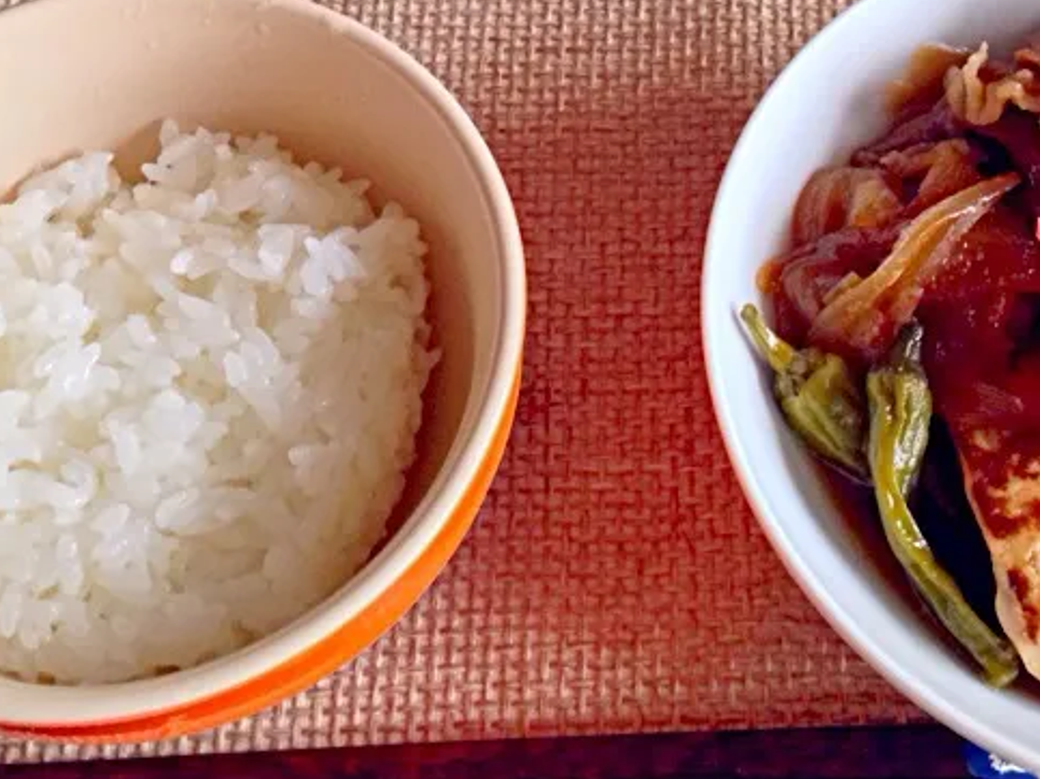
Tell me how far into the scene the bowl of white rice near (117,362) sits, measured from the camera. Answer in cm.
around 30.4 cm
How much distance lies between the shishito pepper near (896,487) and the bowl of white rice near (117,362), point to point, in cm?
around 11.7 cm
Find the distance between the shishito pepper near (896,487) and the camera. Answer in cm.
around 29.9 cm
